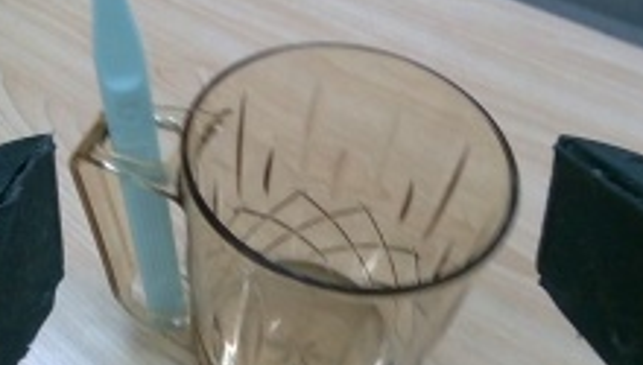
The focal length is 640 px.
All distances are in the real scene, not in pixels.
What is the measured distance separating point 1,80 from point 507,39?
272 mm

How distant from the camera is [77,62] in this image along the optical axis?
0.989 feet

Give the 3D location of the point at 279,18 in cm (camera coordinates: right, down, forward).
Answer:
(-2.4, -9.3, 35.2)

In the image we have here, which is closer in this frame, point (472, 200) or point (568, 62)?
point (472, 200)

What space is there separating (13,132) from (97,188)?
12.8 centimetres

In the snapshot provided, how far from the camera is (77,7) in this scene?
1.091ft

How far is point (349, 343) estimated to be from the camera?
0.139 meters

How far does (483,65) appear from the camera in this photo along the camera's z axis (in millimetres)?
348

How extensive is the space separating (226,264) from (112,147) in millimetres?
52

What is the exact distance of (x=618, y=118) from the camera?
0.333m

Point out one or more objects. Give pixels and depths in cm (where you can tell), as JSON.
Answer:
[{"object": "light blue toothbrush", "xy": [118, 56], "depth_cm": 14.3}, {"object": "amber see-through cup", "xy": [346, 232]}]

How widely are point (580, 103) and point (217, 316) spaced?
0.823 ft

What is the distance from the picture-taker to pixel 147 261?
0.190m

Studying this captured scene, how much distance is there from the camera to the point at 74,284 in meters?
0.225

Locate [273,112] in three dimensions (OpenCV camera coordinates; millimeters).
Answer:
(-14, -20, 180)

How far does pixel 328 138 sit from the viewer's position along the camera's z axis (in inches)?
7.66

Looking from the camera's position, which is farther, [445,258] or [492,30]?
[492,30]

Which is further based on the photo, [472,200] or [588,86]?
[588,86]
